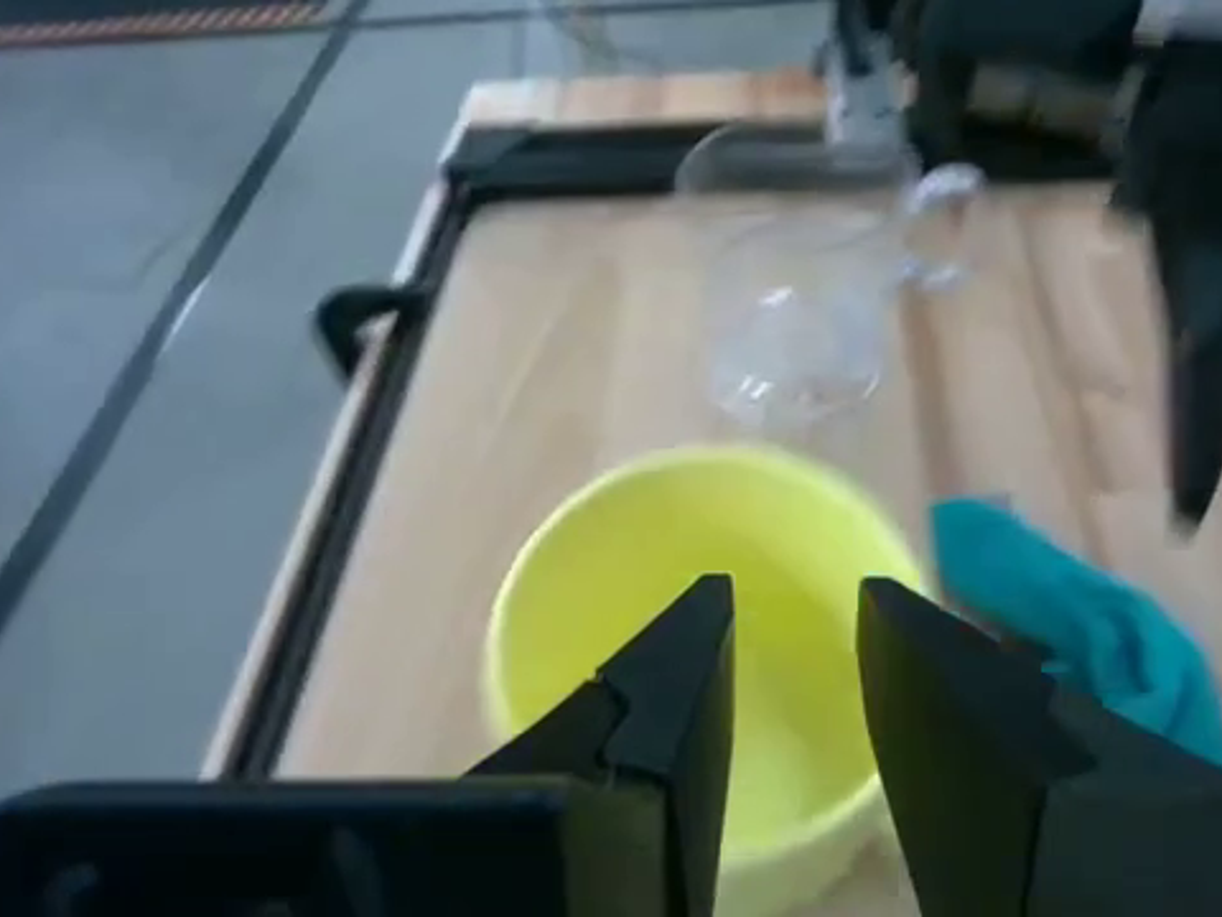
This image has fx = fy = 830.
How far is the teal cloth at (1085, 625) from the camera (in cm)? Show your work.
Actual size ≈ 14.6 cm
Edge pixels: (935, 532), (1220, 710)
Size in pixels = √((1220 − 935)² + (710 − 532)²) = 336 px
Distance from the camera = focal length × actual size ÷ size in pixels = 830 × 14.6 ÷ 336 = 36.1 cm
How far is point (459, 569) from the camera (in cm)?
27.4
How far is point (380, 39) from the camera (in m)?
2.608
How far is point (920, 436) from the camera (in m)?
0.482
